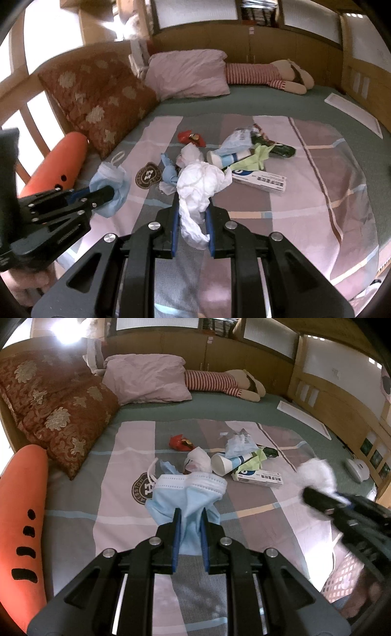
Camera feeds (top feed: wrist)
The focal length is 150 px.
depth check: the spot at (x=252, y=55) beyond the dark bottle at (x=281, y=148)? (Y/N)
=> Y
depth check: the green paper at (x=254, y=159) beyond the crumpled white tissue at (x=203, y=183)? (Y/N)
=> Y
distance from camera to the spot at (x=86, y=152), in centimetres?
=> roughly 44.3 centimetres
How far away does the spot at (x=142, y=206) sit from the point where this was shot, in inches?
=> roughly 12.1 inches
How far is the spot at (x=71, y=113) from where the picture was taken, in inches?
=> roughly 15.6 inches
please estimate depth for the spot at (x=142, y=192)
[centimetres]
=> roughly 33.8 centimetres
